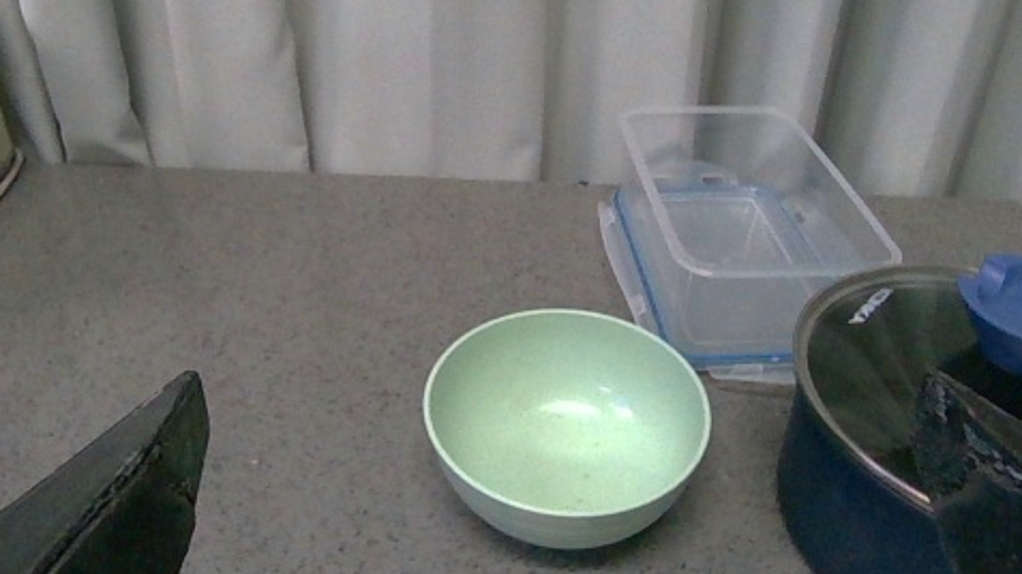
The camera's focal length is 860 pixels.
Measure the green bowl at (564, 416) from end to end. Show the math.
True span: about 13.0 cm
Endpoints: (427, 429), (708, 429)
Apparent span = 708 - 427 = 281 px
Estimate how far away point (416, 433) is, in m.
0.461
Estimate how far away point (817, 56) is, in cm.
63.4
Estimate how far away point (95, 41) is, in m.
0.653
